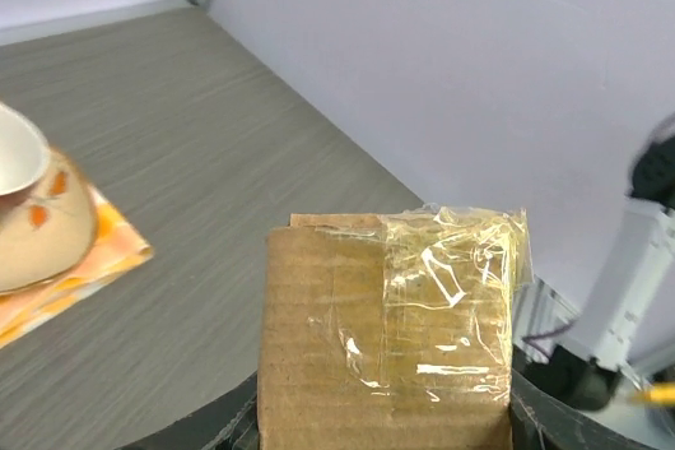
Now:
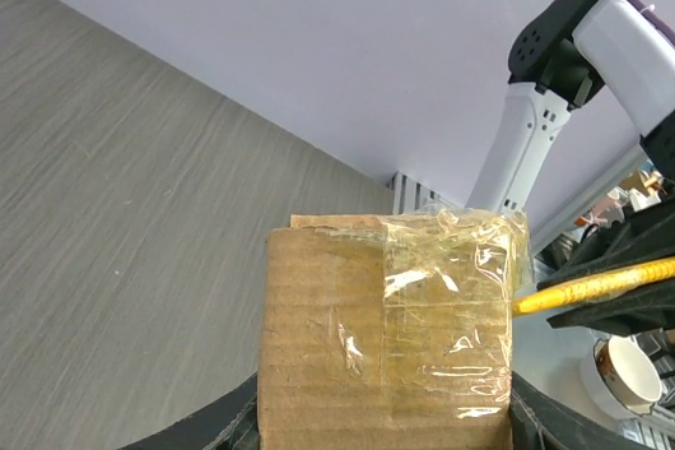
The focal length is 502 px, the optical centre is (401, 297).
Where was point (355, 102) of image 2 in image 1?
[501, 197]
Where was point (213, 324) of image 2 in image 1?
hidden
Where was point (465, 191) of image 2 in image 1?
[586, 297]
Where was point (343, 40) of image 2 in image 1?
[503, 143]
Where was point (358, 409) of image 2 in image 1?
moved
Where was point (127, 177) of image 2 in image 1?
hidden
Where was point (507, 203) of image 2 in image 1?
[633, 319]
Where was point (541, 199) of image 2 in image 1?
[664, 321]
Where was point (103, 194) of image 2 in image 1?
hidden
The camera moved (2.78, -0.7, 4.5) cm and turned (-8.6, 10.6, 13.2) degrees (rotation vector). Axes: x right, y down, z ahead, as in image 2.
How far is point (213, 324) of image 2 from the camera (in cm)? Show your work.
Match in image 1: hidden, so can't triangulate
Estimated depth ≈ 51.1 cm
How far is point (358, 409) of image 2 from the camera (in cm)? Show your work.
Match in image 1: it moved, so can't triangulate
Estimated depth ≈ 9.5 cm
